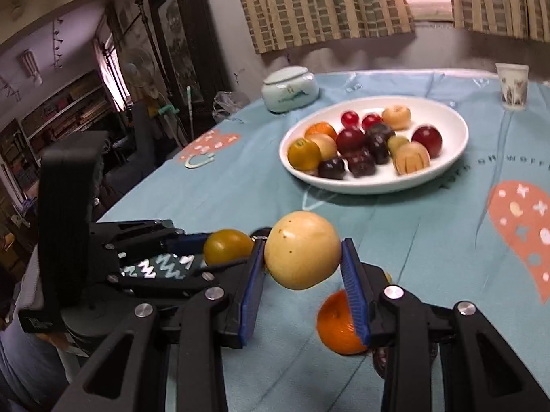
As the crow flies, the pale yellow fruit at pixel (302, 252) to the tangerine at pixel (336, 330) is seven centimetres.
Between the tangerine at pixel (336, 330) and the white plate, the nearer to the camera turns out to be the tangerine.
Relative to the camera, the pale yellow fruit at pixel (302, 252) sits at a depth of ten centimetres.
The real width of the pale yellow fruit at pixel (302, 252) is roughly four centimetres.
